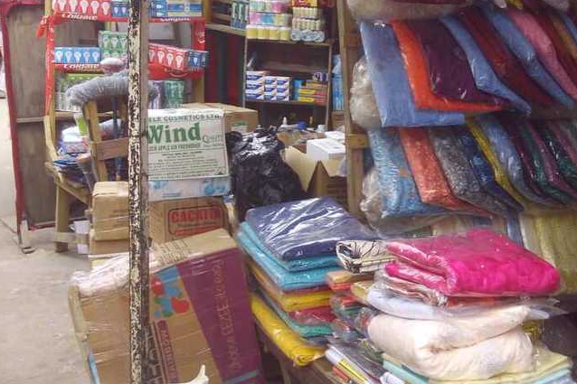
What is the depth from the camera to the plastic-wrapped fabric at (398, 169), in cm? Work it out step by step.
Opposite edges: (389, 129), (408, 216)
Real size parallel to the image plane: about 32.5 cm
Size in pixels = sqrt((408 - 389)^2 + (216 - 129)^2) = 89 px
Focal length: about 780 px
Depth = focal length * real size / size in pixels = 780 * 32.5 / 89 = 284.8 cm
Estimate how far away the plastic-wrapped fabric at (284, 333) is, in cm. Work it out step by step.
Opposite edges: (249, 298), (322, 356)
Real size parallel to the image plane: about 33.0 cm
Size in pixels = sqrt((322 - 249)^2 + (356 - 298)^2) = 93 px
Depth = focal length * real size / size in pixels = 780 * 33.0 / 93 = 276.8 cm
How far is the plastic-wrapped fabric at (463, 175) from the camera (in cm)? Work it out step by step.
Opposite edges: (435, 128), (476, 208)
Real size parallel to the image plane: about 32.9 cm
Size in pixels = sqrt((476 - 435)^2 + (208 - 128)^2) = 90 px
Depth = focal length * real size / size in pixels = 780 * 32.9 / 90 = 285.1 cm
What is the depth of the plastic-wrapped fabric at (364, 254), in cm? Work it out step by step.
Opposite edges: (337, 258), (393, 256)
Real size parallel to the image plane: about 18.2 cm
Size in pixels = sqrt((393 - 337)^2 + (258 - 256)^2) = 56 px
Depth = focal length * real size / size in pixels = 780 * 18.2 / 56 = 253.5 cm
